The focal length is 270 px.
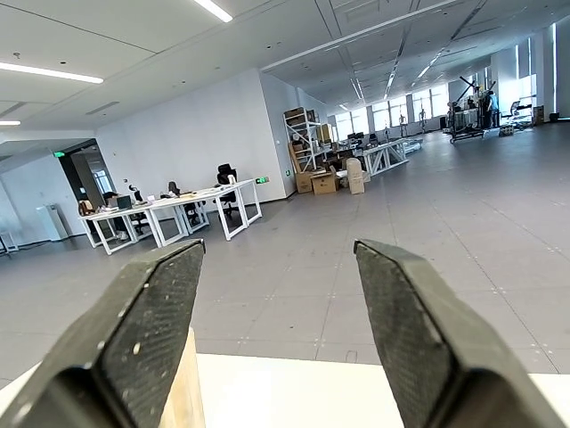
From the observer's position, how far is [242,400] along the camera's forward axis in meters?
0.387

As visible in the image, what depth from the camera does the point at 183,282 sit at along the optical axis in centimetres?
8.6

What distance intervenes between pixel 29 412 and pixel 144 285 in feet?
0.095

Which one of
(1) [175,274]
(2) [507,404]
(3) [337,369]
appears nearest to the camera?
(2) [507,404]

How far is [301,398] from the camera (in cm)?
36.7

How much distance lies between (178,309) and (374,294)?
0.061 metres

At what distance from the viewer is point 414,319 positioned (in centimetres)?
6.1

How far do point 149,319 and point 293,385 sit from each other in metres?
0.383

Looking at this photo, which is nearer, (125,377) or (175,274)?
(125,377)

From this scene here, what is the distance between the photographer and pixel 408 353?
6.4cm

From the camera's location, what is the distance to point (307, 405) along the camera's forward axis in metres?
0.355

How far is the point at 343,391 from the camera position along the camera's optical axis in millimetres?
362

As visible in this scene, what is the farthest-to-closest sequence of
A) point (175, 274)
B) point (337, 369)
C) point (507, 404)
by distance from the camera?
point (337, 369) > point (175, 274) > point (507, 404)

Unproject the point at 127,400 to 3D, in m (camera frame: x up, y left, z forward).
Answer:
(-0.037, 0.034, 0.059)

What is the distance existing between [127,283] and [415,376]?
71 mm

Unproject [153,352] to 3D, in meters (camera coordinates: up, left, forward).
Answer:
(-0.030, 0.032, 0.068)

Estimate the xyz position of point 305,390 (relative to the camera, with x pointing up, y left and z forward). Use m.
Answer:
(-0.221, -0.034, 0.376)

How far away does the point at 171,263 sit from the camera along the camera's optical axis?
0.255 ft

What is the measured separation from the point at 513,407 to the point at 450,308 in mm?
19

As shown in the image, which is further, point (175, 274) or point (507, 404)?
point (175, 274)

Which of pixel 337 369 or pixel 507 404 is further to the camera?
pixel 337 369

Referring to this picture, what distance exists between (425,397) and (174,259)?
0.233 ft

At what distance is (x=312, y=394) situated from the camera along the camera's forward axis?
370mm
